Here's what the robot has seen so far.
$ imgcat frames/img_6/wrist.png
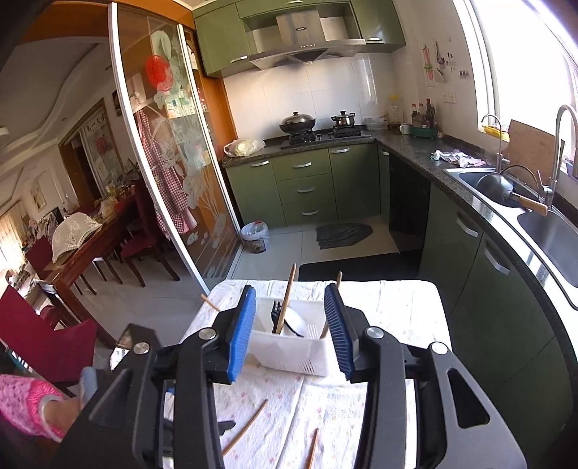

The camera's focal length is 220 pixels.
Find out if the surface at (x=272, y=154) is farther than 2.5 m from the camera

no

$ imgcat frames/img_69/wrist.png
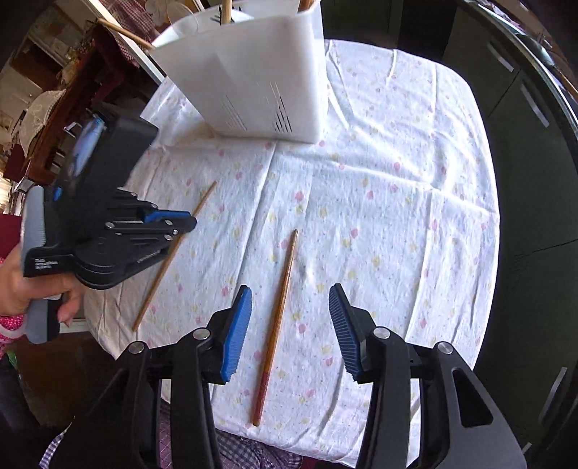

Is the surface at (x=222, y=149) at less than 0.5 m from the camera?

yes

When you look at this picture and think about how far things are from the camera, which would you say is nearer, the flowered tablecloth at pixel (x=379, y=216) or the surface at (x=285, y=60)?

Should be the surface at (x=285, y=60).

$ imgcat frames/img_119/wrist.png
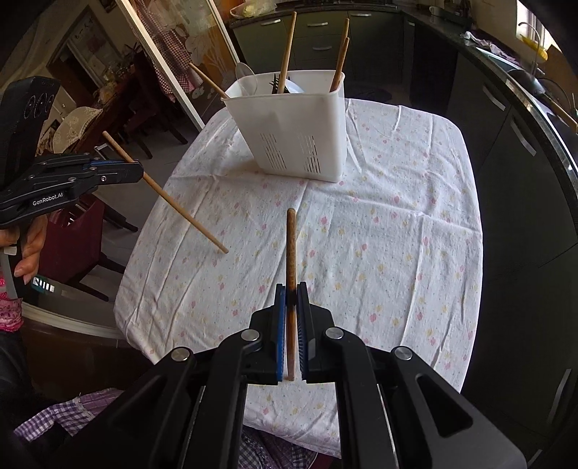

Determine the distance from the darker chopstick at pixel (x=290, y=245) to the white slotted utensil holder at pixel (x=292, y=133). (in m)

I'd say 0.18 m.

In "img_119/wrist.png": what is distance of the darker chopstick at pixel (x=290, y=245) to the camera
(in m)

0.13 m, roughly.

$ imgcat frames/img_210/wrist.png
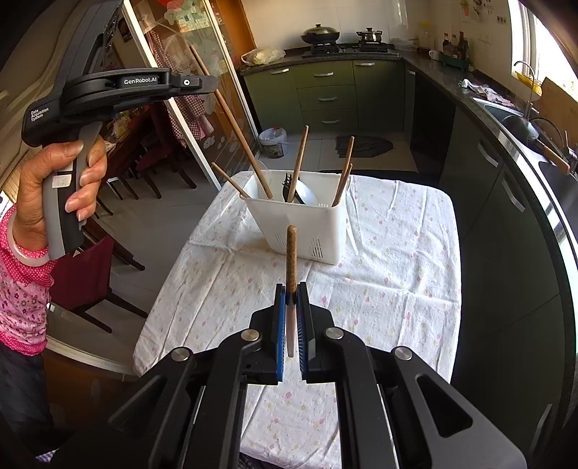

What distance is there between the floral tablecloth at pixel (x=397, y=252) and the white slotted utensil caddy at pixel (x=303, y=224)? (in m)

~0.19 m

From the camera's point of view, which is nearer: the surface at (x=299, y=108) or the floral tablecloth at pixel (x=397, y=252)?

The floral tablecloth at pixel (x=397, y=252).

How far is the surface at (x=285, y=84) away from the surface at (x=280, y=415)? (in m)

Estimated: 1.92 m.

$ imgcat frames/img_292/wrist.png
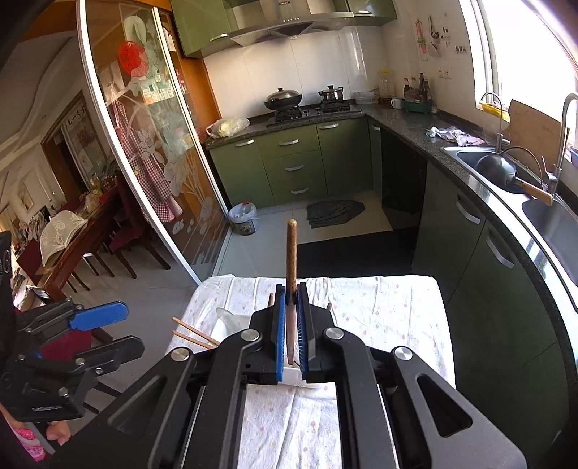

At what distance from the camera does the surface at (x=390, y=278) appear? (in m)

Somewhere near 0.44 m.

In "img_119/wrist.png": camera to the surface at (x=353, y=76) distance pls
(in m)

Maybe 1.42 m.

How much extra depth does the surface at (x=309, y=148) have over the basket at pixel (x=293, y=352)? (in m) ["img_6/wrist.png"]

The surface at (x=309, y=148) sits 1.34 m further back.

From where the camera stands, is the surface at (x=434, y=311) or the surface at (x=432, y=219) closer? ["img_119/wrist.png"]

Looks like the surface at (x=434, y=311).

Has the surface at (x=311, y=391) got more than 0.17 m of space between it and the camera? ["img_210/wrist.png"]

yes

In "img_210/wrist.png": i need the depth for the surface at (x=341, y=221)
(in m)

Estimated at 0.30 m.

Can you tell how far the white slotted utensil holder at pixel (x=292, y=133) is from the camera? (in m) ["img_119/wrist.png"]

The camera is 0.25 m from the white slotted utensil holder at pixel (x=292, y=133).

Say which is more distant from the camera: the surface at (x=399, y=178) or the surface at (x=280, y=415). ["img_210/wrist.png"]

The surface at (x=399, y=178) is further away.

